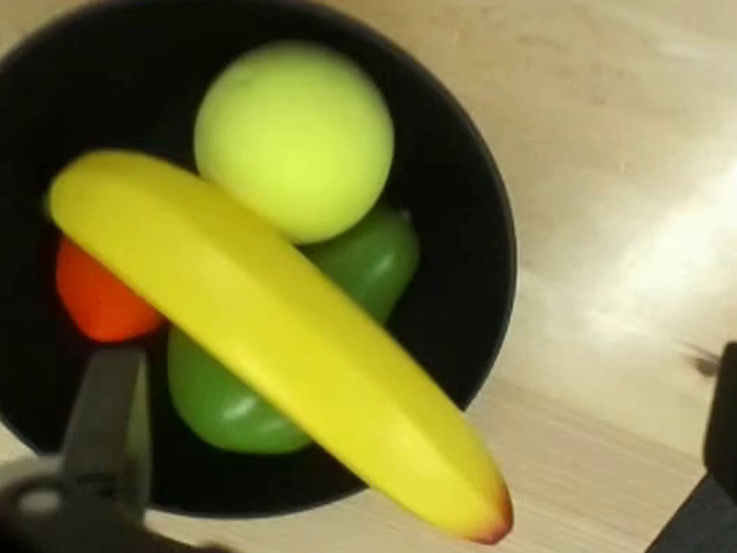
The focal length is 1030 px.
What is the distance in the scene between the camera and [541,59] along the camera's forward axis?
365mm

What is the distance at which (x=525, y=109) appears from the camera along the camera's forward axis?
0.371 m

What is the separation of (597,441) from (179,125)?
209 millimetres

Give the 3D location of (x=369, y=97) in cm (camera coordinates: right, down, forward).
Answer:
(0.0, -5.3, 31.1)

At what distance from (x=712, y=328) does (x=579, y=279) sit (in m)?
0.057

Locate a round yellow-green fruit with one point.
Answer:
(294, 135)

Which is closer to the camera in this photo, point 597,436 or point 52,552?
point 52,552

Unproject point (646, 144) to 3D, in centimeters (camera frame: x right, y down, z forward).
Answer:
(9.7, -4.6, 37.8)

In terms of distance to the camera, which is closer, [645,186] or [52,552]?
[52,552]

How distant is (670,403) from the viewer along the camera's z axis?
41.8 cm

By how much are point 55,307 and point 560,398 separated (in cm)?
19.9

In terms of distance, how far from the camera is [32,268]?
346mm

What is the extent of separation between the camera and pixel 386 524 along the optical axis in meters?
0.435

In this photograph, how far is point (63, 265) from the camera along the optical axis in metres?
0.350

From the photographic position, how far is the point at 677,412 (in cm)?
41.9

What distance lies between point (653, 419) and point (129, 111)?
0.778 feet

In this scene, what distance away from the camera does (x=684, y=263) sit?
39.6cm
